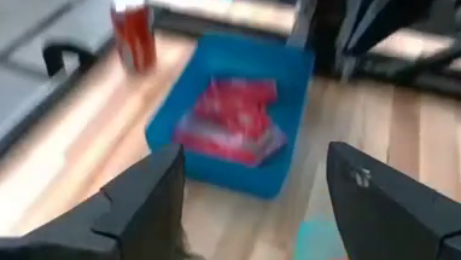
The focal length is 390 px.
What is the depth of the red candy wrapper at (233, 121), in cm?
57.8
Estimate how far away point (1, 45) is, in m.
2.252
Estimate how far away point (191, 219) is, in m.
0.474
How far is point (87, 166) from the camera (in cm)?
53.1
